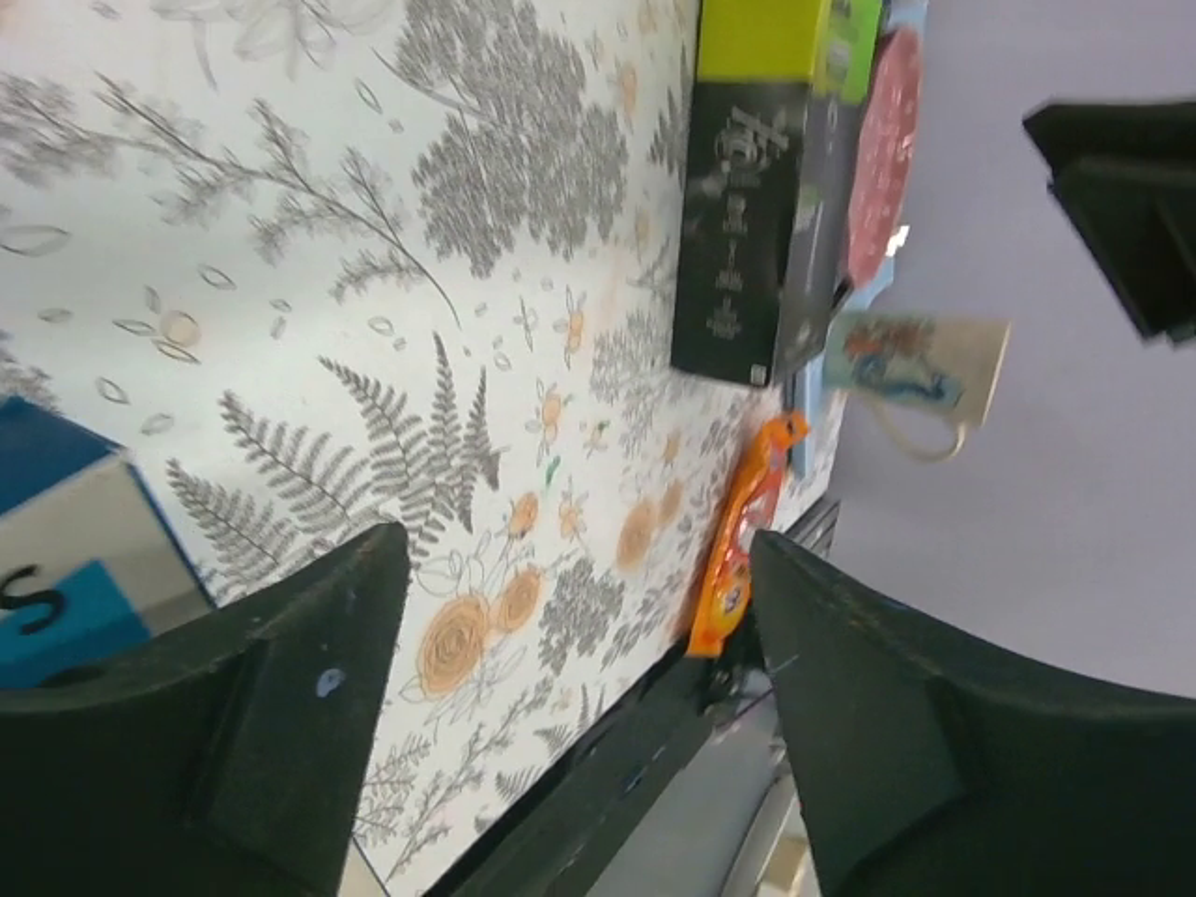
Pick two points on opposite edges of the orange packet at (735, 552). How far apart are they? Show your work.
Actual span ≈ 18.0 cm
Opposite edges: (699, 656), (785, 413)
Apparent span = √((785 - 699)² + (656 - 413)²) = 258 px
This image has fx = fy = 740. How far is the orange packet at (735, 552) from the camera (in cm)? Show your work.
Distance from the camera = focal length × actual span / apparent span = 740 × 18.0 / 258 = 51.6 cm
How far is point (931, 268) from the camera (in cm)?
76.9
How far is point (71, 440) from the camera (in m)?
0.122
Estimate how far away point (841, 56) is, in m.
0.335
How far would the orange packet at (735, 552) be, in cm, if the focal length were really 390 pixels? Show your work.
Distance from the camera = focal length × actual span / apparent span = 390 × 18.0 / 258 = 27.2 cm
